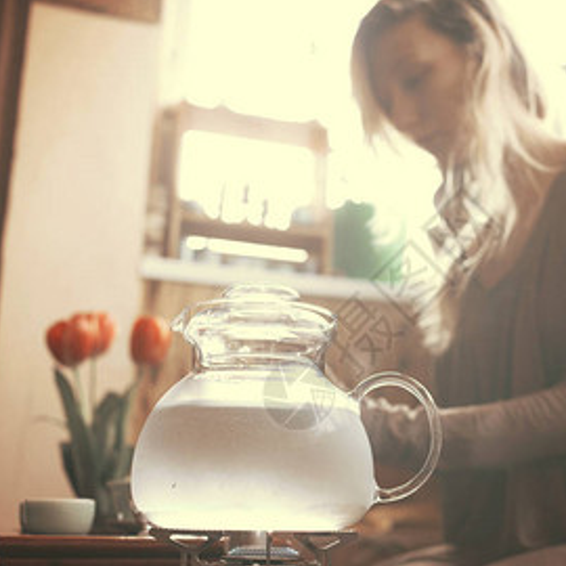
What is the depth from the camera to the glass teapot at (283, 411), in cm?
60.3
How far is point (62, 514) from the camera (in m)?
0.834
